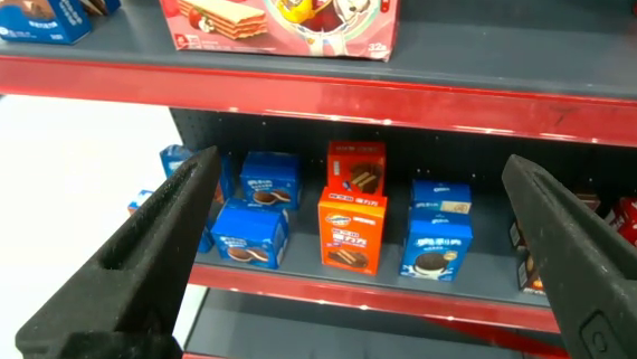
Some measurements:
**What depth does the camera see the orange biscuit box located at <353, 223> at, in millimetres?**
The camera is 579 mm from the orange biscuit box located at <353, 223>.

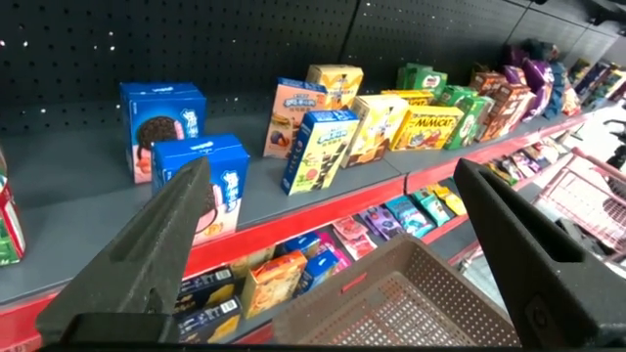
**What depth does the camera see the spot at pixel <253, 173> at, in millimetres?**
The camera is 572 mm from the spot at pixel <253, 173>.

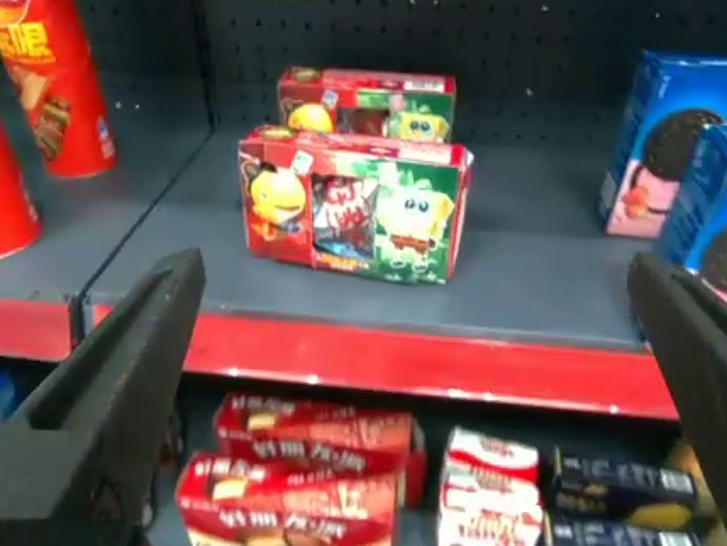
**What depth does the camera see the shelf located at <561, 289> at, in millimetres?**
The camera is 412 mm from the shelf located at <561, 289>.

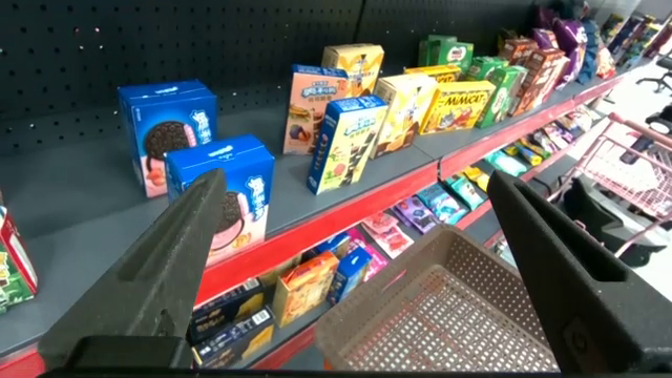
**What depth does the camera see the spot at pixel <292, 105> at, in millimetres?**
The camera is 547 mm from the spot at pixel <292, 105>.

